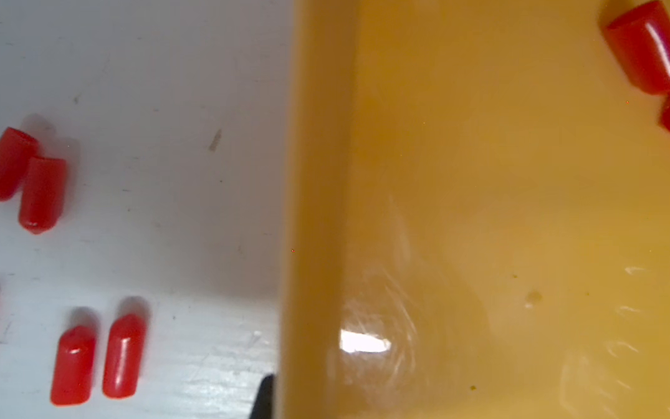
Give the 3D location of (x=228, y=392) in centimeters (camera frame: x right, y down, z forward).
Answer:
(-3.9, 6.0, 15.4)

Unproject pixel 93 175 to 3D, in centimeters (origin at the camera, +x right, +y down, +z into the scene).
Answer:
(-8.5, -1.1, 14.0)

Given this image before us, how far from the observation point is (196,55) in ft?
0.453

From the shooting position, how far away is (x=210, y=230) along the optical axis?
0.147 m

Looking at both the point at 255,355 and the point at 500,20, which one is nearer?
the point at 500,20

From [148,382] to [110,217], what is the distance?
57 millimetres

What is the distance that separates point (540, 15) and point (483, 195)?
0.188ft

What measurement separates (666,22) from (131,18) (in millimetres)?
175

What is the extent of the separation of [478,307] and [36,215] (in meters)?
0.146

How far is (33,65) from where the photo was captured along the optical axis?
0.133 metres

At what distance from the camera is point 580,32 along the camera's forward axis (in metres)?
0.138

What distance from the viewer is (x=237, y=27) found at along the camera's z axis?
0.454 ft

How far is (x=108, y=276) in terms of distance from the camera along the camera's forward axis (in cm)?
14.5

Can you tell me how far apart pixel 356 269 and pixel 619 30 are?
0.109 meters

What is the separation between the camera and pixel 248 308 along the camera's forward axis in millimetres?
152

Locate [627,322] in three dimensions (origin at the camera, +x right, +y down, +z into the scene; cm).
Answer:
(9.1, 3.2, 14.7)

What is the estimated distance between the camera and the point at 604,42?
0.458 ft

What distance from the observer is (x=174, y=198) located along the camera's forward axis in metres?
0.144
